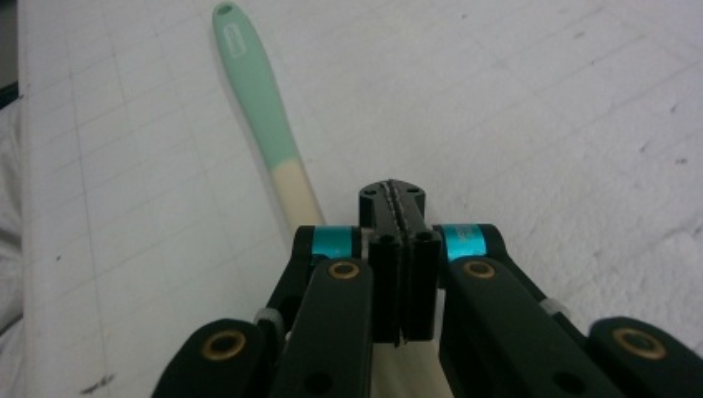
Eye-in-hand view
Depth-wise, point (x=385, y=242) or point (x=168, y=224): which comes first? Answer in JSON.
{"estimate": "point (x=385, y=242)"}
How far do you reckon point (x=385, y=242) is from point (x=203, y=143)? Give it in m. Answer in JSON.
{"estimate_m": 0.100}
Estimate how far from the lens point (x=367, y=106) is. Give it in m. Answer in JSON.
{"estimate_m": 0.135}
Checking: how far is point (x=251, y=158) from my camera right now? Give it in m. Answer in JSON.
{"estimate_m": 0.135}
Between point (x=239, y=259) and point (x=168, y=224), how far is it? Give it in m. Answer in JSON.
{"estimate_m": 0.033}
